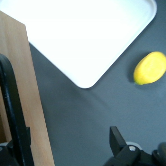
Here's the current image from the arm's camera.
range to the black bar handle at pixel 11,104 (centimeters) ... 10.3
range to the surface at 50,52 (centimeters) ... 37.4
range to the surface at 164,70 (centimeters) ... 30.0
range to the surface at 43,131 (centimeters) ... 21.3
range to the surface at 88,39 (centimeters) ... 35.2
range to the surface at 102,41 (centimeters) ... 34.7
